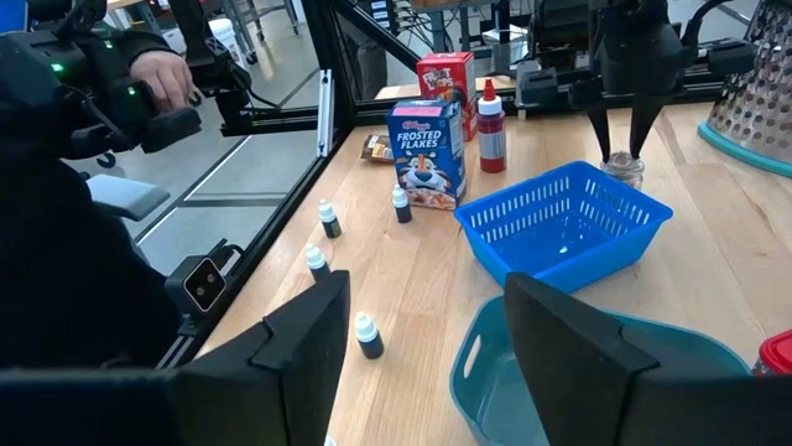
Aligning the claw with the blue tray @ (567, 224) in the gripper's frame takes 17.2 centimeters to the right and 9.7 centimeters down.
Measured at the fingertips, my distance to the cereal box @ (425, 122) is 34.1 centimeters.
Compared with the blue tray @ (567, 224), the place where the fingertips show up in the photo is lower.
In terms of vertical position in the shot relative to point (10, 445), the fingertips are further up.
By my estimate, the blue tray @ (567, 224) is 42.5 centimeters from the camera.
